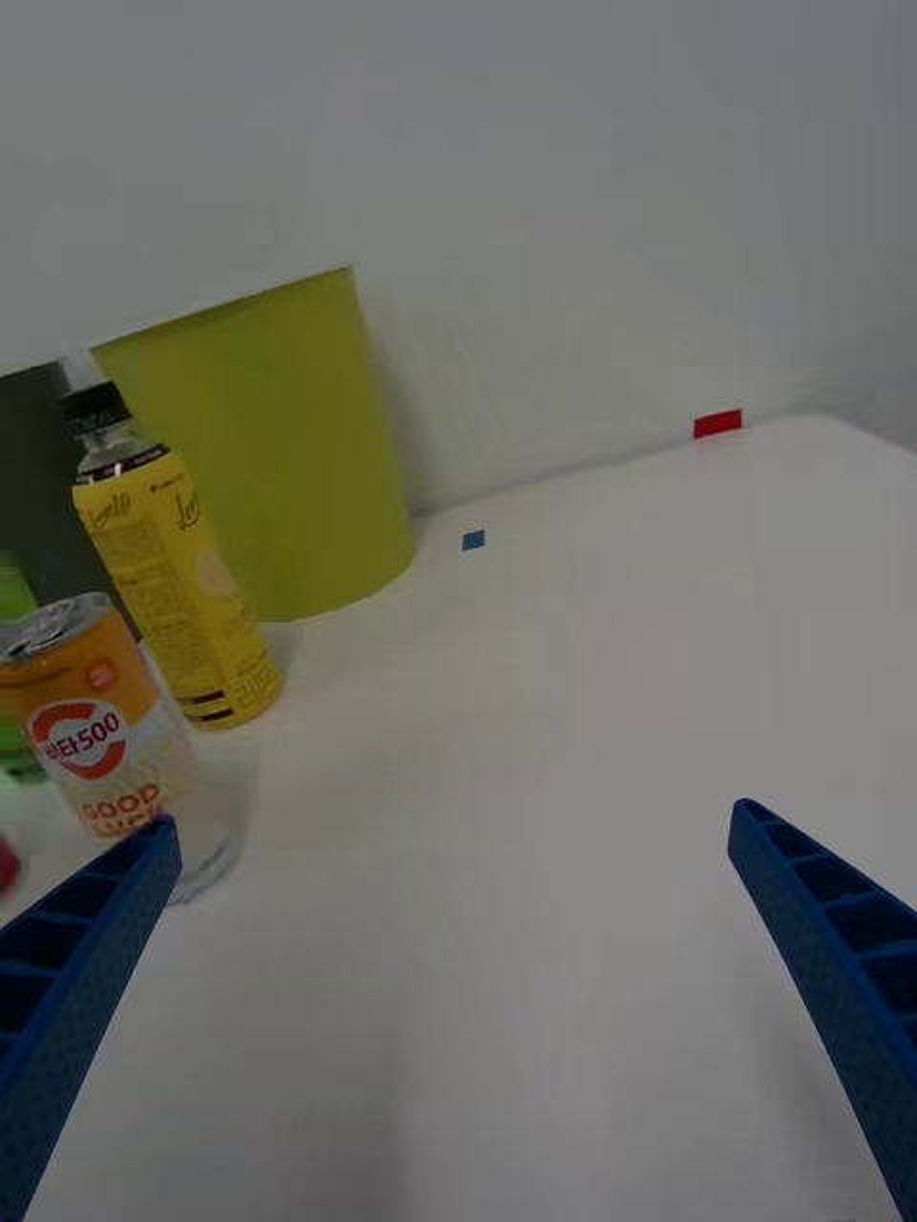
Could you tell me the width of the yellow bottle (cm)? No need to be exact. Best guess: 6cm.
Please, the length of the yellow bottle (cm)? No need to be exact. It comes to about 21cm.
